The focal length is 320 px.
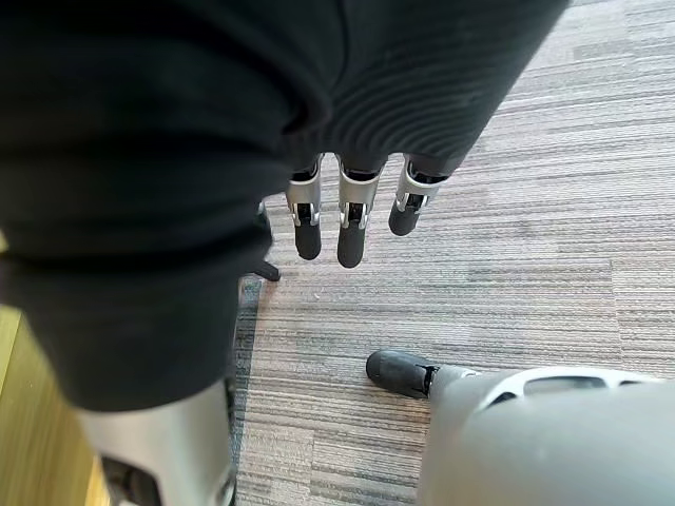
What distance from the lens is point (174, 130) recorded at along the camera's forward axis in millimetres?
40

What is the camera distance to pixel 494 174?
54.4 centimetres

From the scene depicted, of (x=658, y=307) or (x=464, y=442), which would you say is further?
(x=658, y=307)

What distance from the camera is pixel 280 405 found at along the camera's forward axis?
556mm

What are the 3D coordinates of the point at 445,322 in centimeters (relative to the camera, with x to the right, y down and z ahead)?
(18.8, 9.2, 51.1)

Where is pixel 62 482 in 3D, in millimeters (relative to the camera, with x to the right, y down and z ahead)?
(-270, 221, 313)

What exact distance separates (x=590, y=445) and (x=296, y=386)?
519mm

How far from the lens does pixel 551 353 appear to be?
1.505ft

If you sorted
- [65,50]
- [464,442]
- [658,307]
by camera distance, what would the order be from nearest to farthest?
[65,50] < [464,442] < [658,307]

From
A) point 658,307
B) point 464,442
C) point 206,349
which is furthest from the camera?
point 658,307

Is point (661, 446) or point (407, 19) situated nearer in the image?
point (407, 19)

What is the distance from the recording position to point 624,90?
1.672 ft

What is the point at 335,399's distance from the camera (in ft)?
1.74

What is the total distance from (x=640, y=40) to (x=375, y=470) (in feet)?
2.76

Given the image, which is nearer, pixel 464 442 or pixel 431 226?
pixel 464 442

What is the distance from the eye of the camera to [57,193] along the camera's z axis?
1.53 inches

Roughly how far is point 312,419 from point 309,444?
0.04 metres

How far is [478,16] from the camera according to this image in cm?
4.5

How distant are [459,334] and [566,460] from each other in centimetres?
44.7

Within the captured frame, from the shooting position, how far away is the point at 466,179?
0.56 meters

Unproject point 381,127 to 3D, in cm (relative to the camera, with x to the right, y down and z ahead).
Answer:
(1.1, -2.9, 6.7)

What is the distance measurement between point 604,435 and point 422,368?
1.369ft

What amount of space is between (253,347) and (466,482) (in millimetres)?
516
